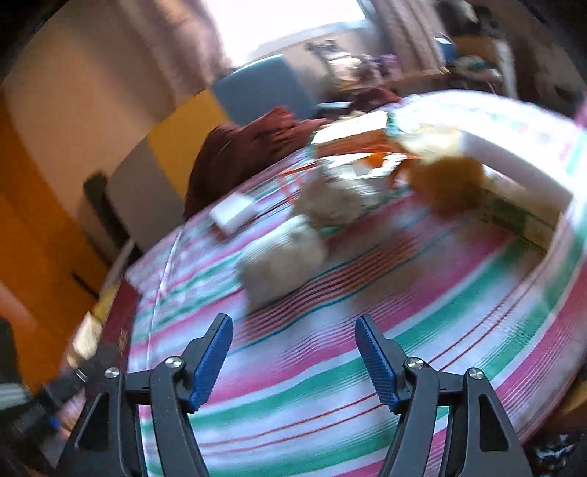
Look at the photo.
I wonder if the surface at (405, 229) is further away from the camera than the surface at (395, 335). True or false? true
how far the surface at (312, 308) from the surface at (260, 172)
(in millimeters) A rough figure will do. Digits only. 376
Seen from the camera, which is farther off, the surface at (240, 83) or the surface at (260, 172)? surface at (240, 83)
